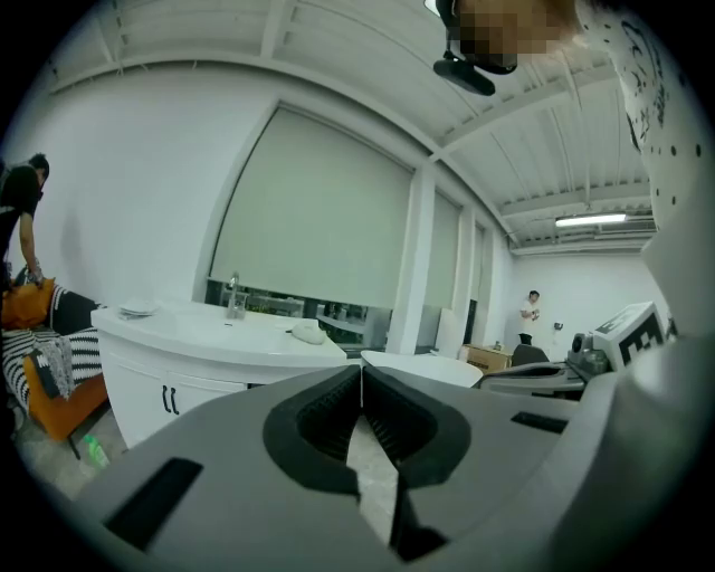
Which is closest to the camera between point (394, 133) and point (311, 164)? point (311, 164)
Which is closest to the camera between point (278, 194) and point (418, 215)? point (278, 194)
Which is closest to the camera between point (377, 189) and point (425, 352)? point (377, 189)
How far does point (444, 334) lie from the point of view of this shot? 7.0 ft
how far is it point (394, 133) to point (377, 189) 2.2 ft
